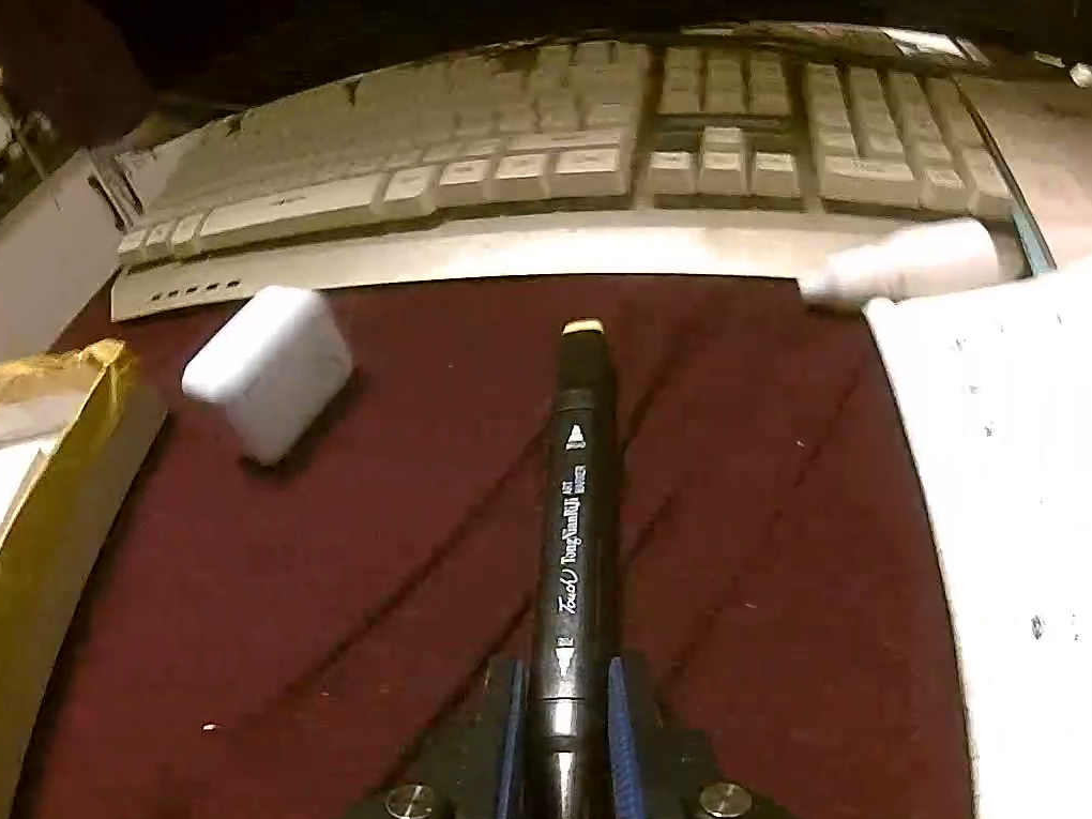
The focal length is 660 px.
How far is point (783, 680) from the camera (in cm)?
12.6
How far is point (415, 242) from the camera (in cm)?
24.0
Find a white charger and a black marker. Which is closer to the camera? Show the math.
White charger: at (274, 363), depth ~ 17.6 cm
Black marker: at (572, 619), depth ~ 12.9 cm
Comparison: 12.9 < 17.6
Answer: black marker
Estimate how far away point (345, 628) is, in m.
0.15
